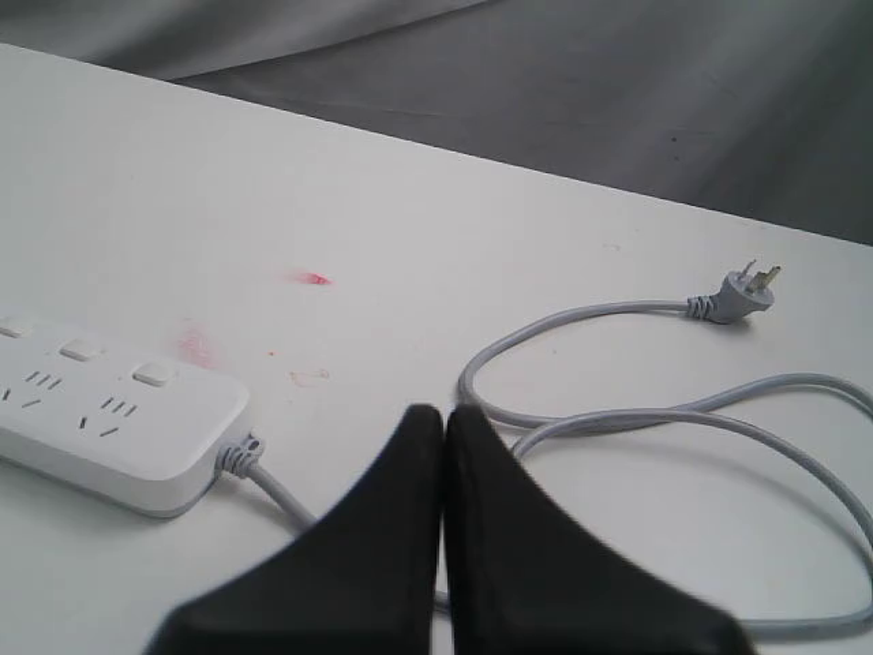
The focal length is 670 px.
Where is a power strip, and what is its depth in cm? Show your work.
Position in the image: (128, 423)
Edge pixels: (86, 490), (132, 348)
Size in pixels = sqrt((132 - 86)^2 + (490 - 348)^2) = 149 px
Real size ≈ 7.0 cm
Depth = focal length * real size / size in pixels = 670 * 7.0 / 149 = 31.5 cm
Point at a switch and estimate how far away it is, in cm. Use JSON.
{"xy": [153, 374], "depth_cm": 33.0}
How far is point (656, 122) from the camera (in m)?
1.15
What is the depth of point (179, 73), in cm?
129.7
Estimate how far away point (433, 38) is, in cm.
115.8
